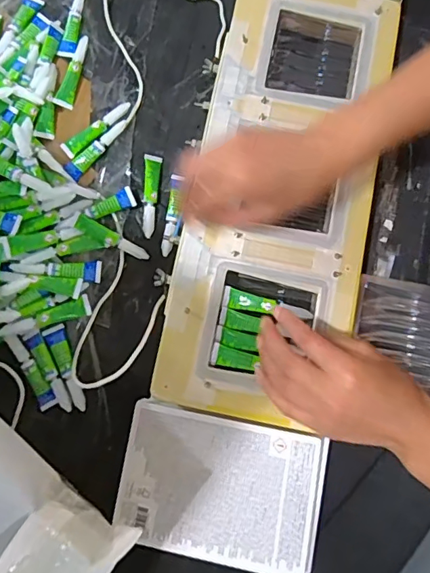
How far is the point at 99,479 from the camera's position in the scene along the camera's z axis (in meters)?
0.481

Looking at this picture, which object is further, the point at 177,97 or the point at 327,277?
the point at 177,97

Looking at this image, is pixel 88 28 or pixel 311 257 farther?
pixel 88 28

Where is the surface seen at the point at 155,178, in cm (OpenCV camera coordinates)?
(-5.9, -11.5, 47.9)

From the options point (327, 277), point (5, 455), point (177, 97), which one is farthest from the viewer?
point (177, 97)

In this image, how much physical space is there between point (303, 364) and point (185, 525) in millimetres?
193

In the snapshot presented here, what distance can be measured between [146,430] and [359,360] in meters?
0.208

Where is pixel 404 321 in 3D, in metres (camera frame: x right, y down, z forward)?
(0.186, 0.028, 0.470)

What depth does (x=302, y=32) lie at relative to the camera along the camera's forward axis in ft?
1.489

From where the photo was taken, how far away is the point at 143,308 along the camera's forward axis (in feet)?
1.588

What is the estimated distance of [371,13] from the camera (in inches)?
17.45

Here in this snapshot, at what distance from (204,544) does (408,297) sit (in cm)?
28.5

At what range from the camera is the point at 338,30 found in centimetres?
45.1

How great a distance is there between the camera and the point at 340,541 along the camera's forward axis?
478 mm

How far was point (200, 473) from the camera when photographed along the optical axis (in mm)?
458

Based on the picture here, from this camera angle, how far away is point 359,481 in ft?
1.551

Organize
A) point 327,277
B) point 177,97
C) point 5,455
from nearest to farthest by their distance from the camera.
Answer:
point 5,455, point 327,277, point 177,97

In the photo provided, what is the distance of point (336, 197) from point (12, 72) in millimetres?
352

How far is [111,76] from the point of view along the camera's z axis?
48.8 cm

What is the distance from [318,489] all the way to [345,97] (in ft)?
1.188

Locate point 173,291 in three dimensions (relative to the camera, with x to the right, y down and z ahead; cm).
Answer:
(-3.6, -0.2, 44.5)

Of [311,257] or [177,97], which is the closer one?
[311,257]

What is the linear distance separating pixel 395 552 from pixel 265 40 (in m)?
0.495
